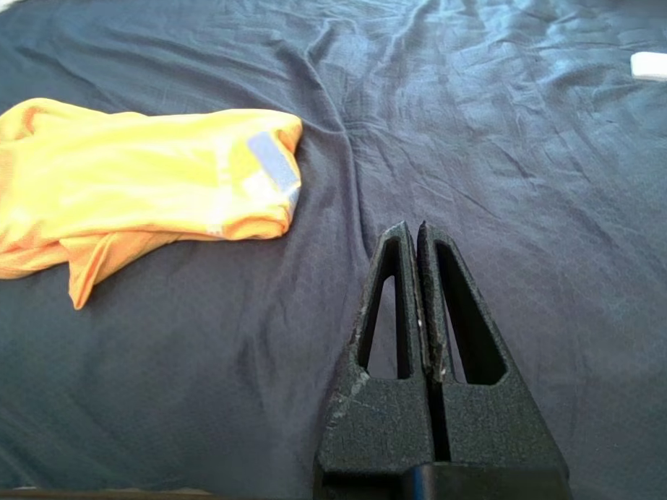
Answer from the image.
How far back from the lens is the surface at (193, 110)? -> 0.555 m, roughly.
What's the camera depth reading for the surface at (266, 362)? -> 0.353 m from the camera.
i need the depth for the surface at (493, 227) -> Depth: 0.374 m.
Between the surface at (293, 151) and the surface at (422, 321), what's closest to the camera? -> The surface at (422, 321) sits closer.
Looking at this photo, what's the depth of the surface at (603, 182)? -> It's 0.397 m away.
